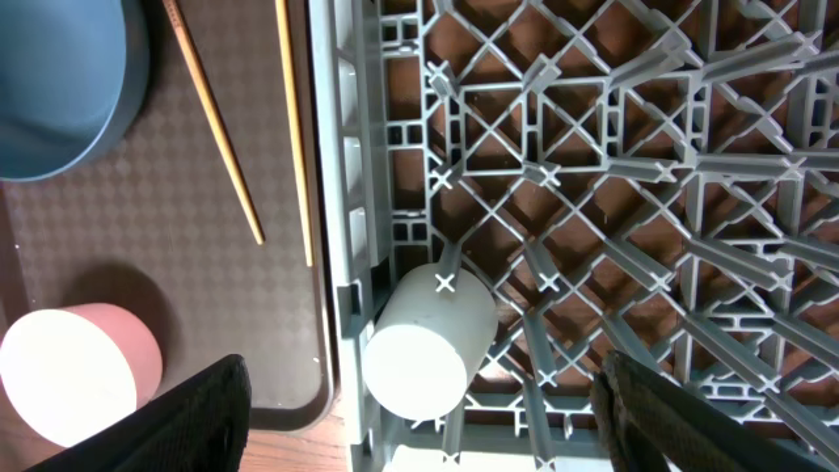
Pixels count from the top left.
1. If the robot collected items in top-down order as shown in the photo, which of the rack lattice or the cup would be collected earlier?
the rack lattice
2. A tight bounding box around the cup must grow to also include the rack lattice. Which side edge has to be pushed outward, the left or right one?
right
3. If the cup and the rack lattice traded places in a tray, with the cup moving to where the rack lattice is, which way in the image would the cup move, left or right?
right
